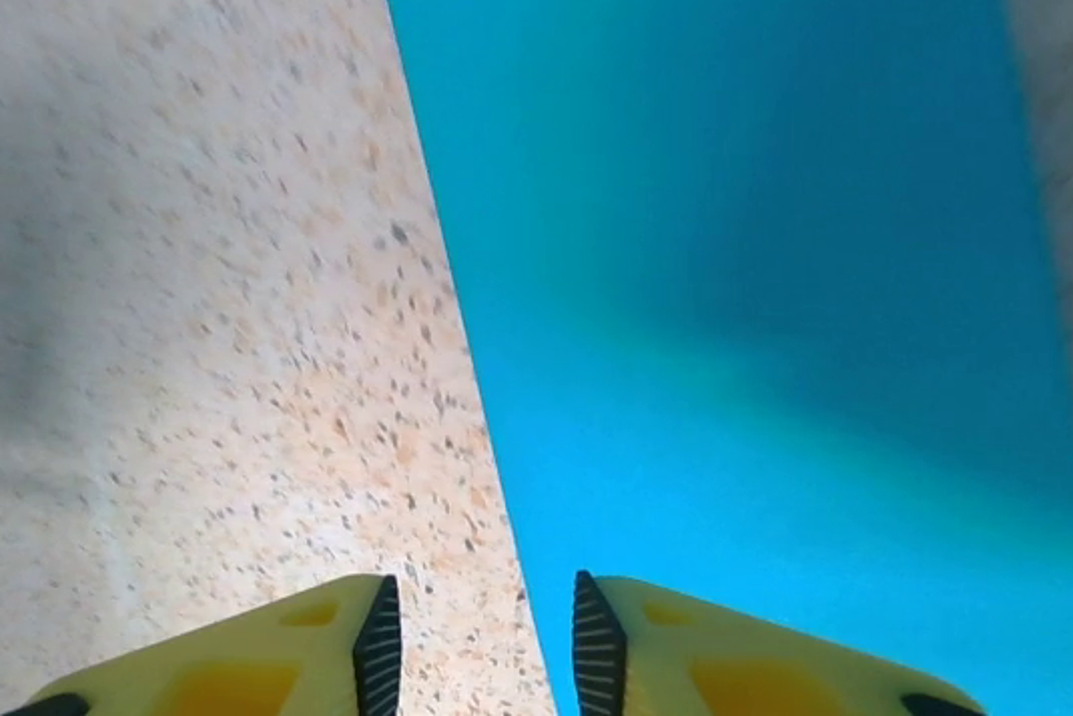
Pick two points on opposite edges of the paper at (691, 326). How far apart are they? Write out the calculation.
Physical size: about 9.6 cm
Edge pixels: (474, 364), (1047, 265)
Apparent size = sqrt((1047 - 474)^2 + (364 - 265)^2) = 581 px
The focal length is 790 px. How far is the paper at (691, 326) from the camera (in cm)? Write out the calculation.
Depth = focal length * physical size / apparent size = 790 * 9.6 / 581 = 13.1 cm
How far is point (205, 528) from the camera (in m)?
0.23
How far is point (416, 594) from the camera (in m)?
0.18
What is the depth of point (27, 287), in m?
0.27
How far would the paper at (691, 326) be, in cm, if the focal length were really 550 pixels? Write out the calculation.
Depth = focal length * physical size / apparent size = 550 * 9.6 / 581 = 9.1 cm
